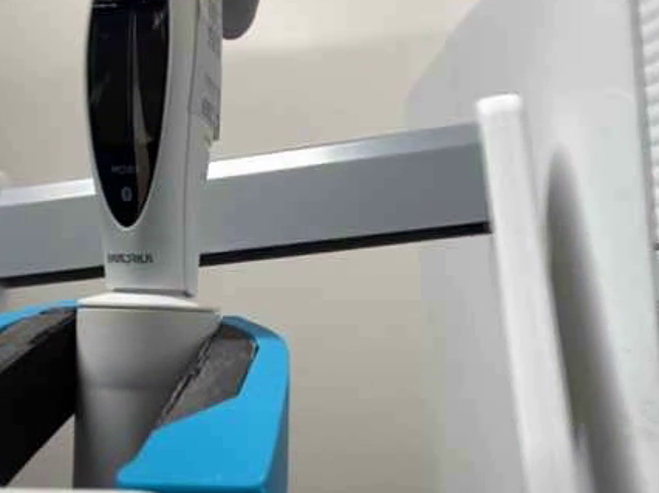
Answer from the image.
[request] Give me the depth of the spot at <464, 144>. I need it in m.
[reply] 0.30
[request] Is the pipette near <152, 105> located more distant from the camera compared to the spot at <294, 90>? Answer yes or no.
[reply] No.
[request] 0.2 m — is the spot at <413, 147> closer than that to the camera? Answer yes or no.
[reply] No.
